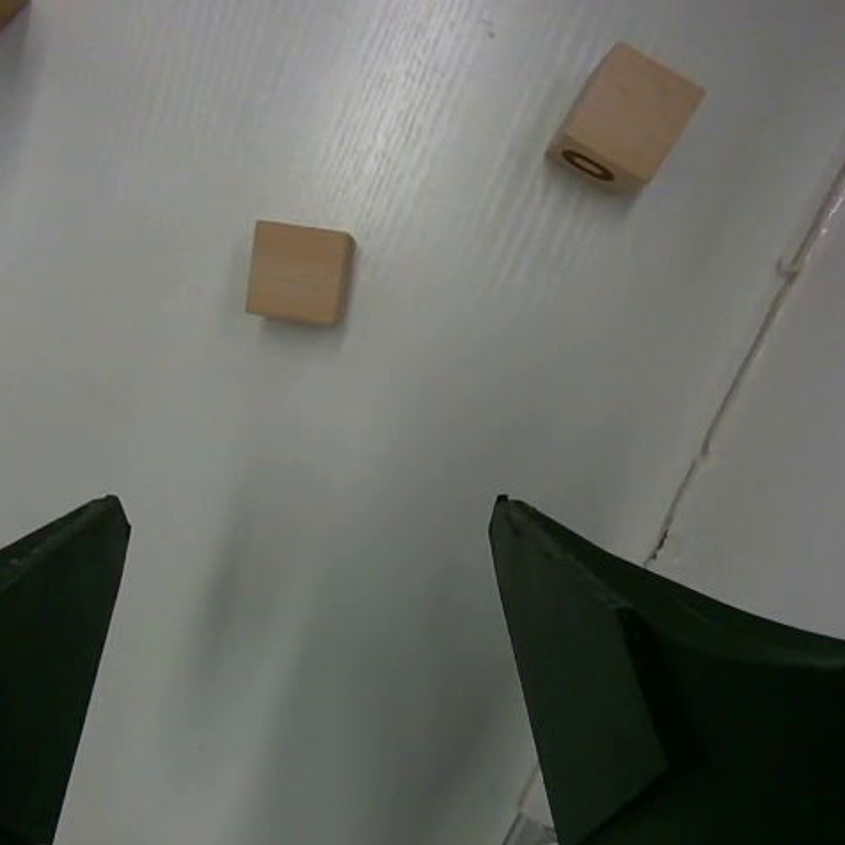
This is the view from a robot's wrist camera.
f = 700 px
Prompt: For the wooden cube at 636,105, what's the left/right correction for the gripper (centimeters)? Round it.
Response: Just about 9 cm to the right.

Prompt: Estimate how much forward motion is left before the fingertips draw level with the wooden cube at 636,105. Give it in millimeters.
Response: Still 117 mm.

